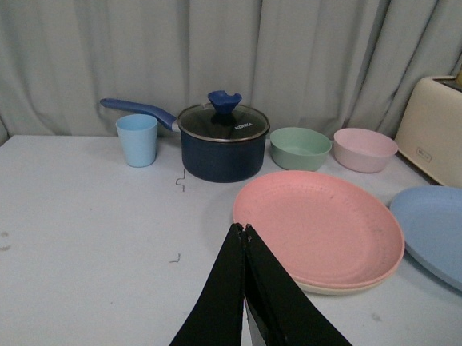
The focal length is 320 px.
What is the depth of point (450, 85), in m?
0.57
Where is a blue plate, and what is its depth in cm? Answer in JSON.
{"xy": [427, 212], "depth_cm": 51.1}
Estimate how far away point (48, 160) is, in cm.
62.9
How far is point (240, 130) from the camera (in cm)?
54.6
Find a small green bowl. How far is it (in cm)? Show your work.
Position in the image: (304, 144)
Edges: (271, 147), (330, 150)
Size in pixels = sqrt((330 - 271)^2 + (150 - 147)^2) = 59 px
Actual size: about 11.2 cm
Distance from the camera = focal length * actual size / size in pixels = 320 * 11.2 / 59 = 60.7 cm
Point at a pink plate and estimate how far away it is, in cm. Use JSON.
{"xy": [335, 237], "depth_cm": 44.5}
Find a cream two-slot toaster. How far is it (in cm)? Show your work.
Position in the image: (428, 136)
Edges: (428, 77), (428, 175)
Size in pixels = 175 - 77 = 98 px
Actual size: about 18.9 cm
Distance from the camera = focal length * actual size / size in pixels = 320 * 18.9 / 98 = 61.7 cm
